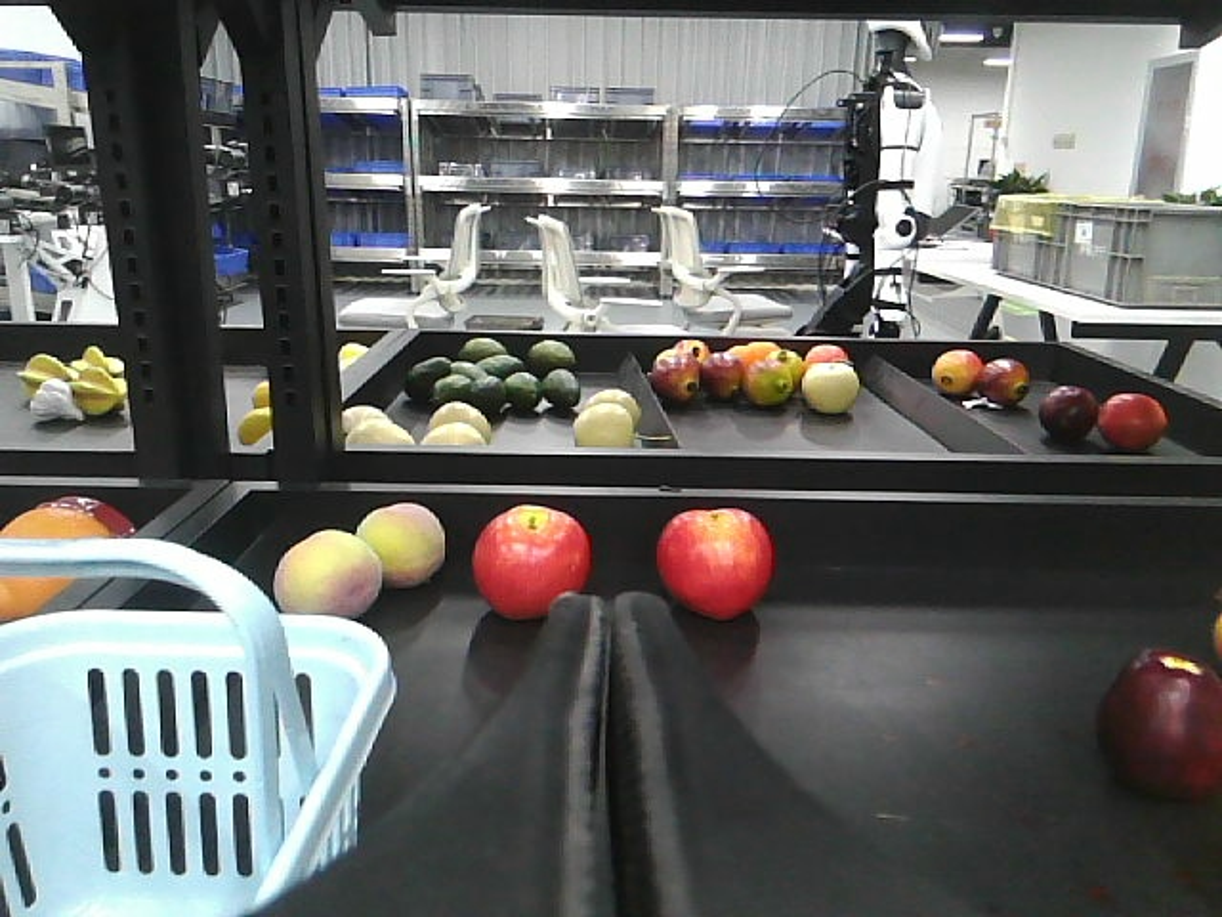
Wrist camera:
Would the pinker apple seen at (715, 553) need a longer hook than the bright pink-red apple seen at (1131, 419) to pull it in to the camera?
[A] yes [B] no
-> B
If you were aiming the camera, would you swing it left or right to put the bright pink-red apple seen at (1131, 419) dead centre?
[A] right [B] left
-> A
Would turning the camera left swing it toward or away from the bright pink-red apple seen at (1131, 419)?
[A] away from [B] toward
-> A
